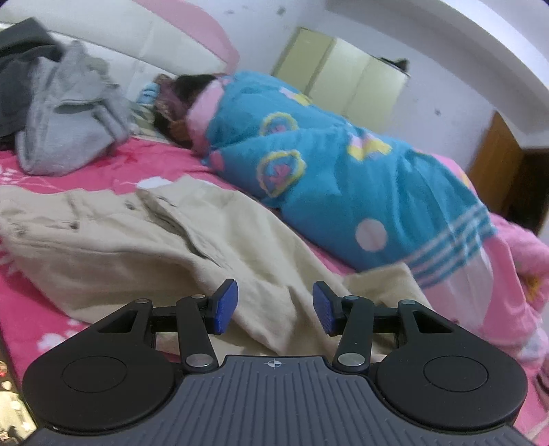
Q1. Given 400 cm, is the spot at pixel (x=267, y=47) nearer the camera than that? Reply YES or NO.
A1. YES.

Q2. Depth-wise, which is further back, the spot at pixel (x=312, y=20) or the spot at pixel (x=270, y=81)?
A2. The spot at pixel (x=312, y=20).

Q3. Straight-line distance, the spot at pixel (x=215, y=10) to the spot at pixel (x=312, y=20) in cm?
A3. 175.4 cm.

